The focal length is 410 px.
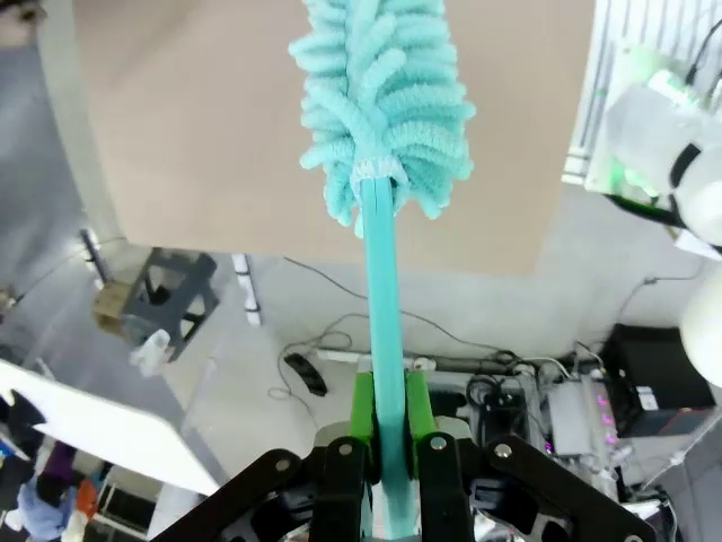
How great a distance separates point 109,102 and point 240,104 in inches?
7.55

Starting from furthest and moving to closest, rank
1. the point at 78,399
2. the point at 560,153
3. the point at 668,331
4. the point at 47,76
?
the point at 668,331 → the point at 47,76 → the point at 78,399 → the point at 560,153

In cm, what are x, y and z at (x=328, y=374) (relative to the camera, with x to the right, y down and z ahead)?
(-20.0, 52.5, 220.2)

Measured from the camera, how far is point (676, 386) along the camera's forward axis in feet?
4.601

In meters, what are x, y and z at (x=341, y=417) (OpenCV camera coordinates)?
(-0.151, 0.871, 2.475)

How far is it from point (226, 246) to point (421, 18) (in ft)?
1.592

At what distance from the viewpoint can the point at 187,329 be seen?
5.951 ft

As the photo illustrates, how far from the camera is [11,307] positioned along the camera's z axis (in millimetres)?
2249

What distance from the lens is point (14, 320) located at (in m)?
2.361

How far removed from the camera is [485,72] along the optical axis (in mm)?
363

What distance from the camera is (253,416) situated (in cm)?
267.3

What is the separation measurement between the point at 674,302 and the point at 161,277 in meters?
2.464

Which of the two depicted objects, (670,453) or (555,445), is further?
(670,453)

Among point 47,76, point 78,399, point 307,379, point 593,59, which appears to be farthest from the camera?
point 307,379

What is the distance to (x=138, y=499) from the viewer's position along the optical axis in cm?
535.0

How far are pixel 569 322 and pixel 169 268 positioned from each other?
1838mm

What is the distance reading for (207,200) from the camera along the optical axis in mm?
504

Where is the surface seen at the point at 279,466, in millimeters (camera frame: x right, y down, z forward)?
(-22, 49, 98)

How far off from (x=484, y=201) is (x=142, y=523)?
715.4 cm

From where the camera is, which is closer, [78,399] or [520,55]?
[520,55]

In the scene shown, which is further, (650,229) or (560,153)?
(650,229)

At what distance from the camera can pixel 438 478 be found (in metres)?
0.088

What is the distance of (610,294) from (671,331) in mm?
516
